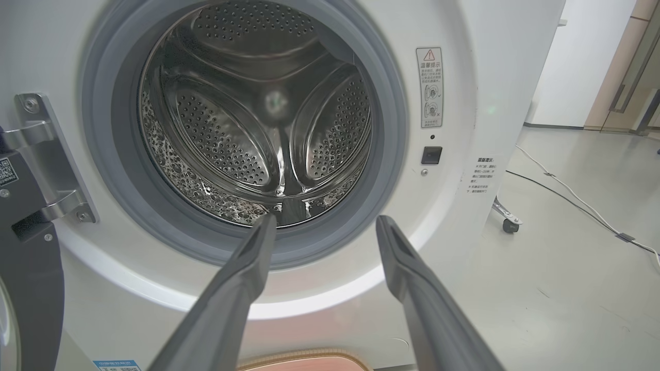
Calculate the distance from the metal hinge seen at <49, 155> to the spot at <133, 109>. (Unit: millimetres) Digits only.
92
How far from the camera would you say the metal hinge seen at <49, 155> is in millimetres? Digits only.
238
If you stretched a string from the spot at <453, 45> straight to the spot at <322, 268>, how long would it be in millimetres? Digits only.
305
Depth estimate for the spot at <453, 45>, please. (Unit: millimetres) Digits only.
237
Find the distance between the spot at <426, 163> and the camera. (Unit: millimetres) Digits only.
299
